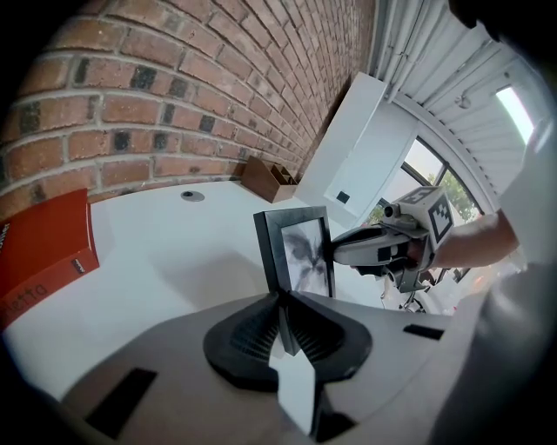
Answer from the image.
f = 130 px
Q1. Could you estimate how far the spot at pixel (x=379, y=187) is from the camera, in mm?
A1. 1882 mm.

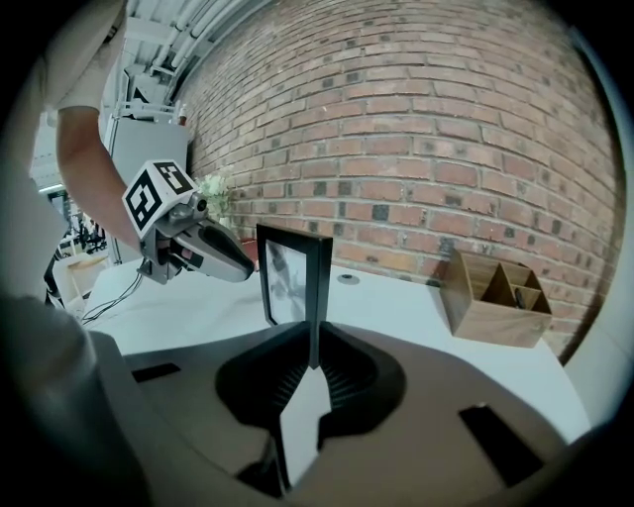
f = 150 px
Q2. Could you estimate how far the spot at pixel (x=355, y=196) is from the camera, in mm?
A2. 386 mm.

